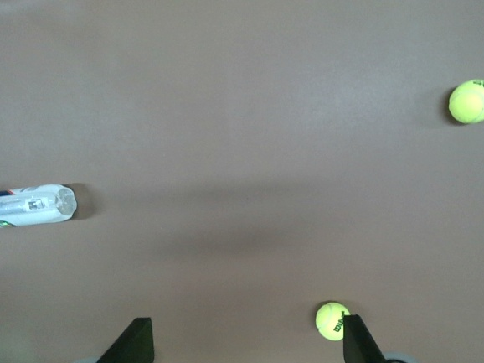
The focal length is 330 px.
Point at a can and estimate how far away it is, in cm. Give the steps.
Location: (34, 205)
Edges: (36, 186), (39, 223)
Span in the image = √((39 − 36)² + (223 − 186)²) = 37 px
Actual span ≈ 6.9 cm
Depth = focal length × actual span / span in the image = 330 × 6.9 / 37 = 61.5 cm
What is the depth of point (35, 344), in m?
0.756
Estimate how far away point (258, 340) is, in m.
0.690
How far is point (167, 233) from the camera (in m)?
0.656
